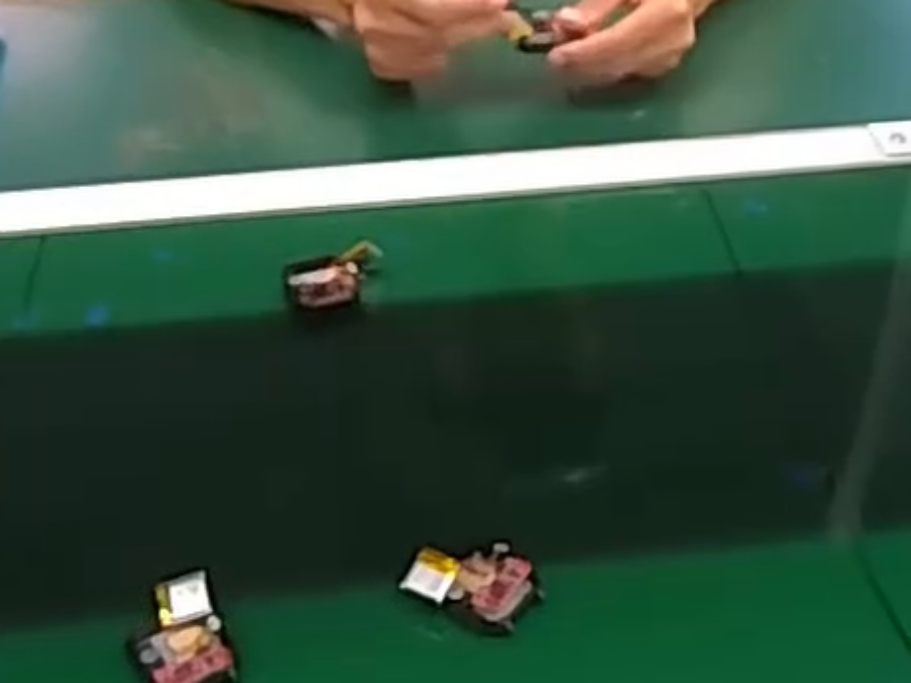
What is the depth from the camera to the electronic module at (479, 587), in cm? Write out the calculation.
Edge pixels: (399, 588), (542, 588)
Physical size across the view ≈ 6.3 cm
Size in pixels = 542 − 399 = 143 px
Focal length ≈ 1310 px
Depth = focal length × physical size / size in pixels = 1310 × 6.3 / 143 = 57.7 cm
